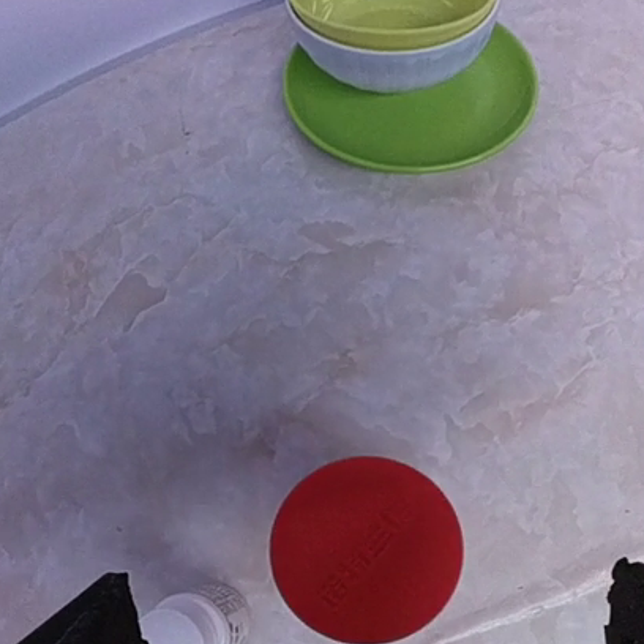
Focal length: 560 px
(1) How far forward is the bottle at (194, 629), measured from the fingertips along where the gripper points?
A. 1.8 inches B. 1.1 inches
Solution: A. 1.8 inches
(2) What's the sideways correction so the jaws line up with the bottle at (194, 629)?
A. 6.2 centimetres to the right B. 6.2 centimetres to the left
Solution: B. 6.2 centimetres to the left
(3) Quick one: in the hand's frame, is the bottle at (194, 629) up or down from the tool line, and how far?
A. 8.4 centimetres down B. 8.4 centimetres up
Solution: A. 8.4 centimetres down
